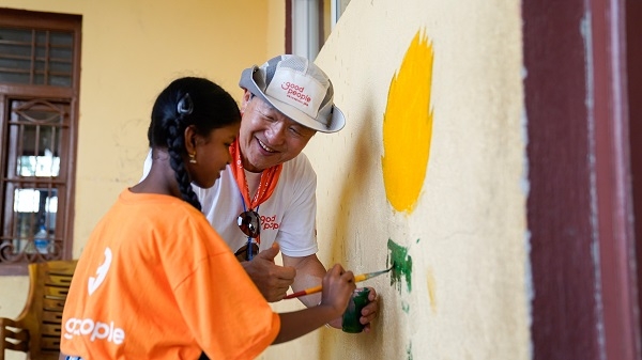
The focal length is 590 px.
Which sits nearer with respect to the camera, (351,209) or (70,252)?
(351,209)

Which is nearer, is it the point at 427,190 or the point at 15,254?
the point at 427,190

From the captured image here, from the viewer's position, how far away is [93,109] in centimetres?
331

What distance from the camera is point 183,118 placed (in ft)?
3.14

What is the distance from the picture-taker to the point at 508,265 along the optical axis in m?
0.66

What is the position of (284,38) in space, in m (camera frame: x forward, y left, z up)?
(2.90, 0.18, 0.69)

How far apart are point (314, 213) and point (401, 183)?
51 cm

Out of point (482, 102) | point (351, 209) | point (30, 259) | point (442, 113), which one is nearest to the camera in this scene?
point (482, 102)

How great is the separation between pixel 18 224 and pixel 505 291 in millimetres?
3189

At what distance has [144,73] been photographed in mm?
3387

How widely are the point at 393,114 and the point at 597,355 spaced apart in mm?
621

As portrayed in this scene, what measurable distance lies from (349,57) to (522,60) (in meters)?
0.91

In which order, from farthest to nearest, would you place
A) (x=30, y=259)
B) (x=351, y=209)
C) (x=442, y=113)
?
(x=30, y=259) → (x=351, y=209) → (x=442, y=113)

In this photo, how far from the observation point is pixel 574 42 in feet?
2.03

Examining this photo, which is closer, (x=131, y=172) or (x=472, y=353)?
(x=472, y=353)

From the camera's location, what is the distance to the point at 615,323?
1.84 feet

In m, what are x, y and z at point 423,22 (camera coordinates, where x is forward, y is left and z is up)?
(0.95, -0.16, 0.25)

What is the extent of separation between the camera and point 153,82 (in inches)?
134

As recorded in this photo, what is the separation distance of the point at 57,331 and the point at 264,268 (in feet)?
6.75

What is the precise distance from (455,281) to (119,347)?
50 centimetres

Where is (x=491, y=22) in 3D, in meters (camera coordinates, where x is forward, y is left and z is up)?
(0.70, -0.20, 0.19)

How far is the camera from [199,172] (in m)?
0.97

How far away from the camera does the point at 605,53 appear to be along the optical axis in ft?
1.91
